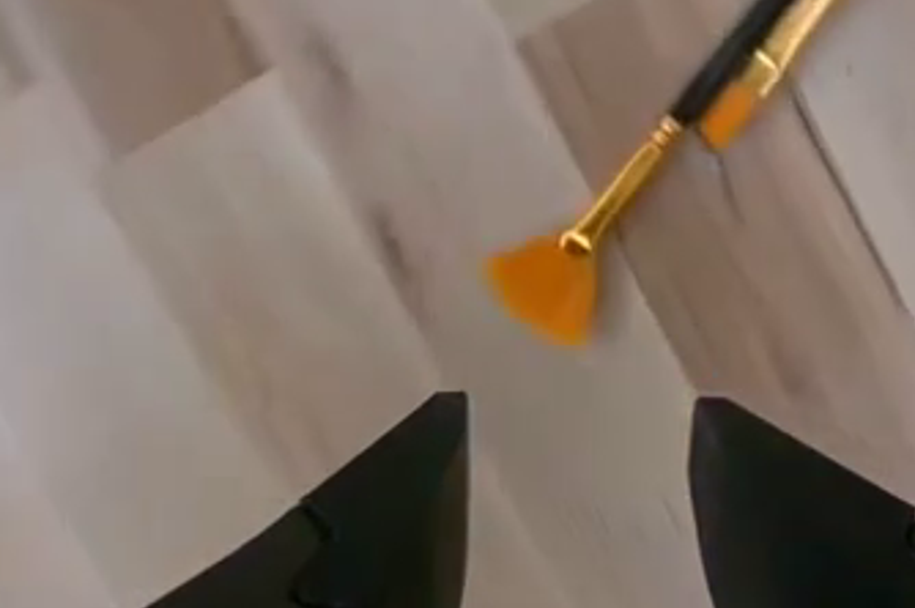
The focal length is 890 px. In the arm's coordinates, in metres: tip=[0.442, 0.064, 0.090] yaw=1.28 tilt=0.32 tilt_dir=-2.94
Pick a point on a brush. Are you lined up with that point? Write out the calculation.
Brush: pixel (543, 275)
Where the gripper would land: (616, 370)
Error right in the picture ≈ -0.014 m
Error up in the picture ≈ 0.020 m
Picture right, in the arm's axes = (cos(yaw), sin(yaw)) = (cos(1.28), sin(1.28)) = (0.287, 0.958)
Picture up, in the arm's axes = (-sin(yaw), cos(yaw)) = (-0.958, 0.287)
Move = error right × picture right + error up × picture up = -0.014 × (0.287, 0.958) + 0.020 × (-0.958, 0.287) = (-0.023, -0.008) m
New position = tip + move = (0.442, 0.064) + (-0.023, -0.008) = (0.419, 0.056) m
Length of the move = √((-0.023)² + (-0.008)²) = 0.024 m
Lined up (within 0.02 m)? 0.024 ≥ 0.02, so no
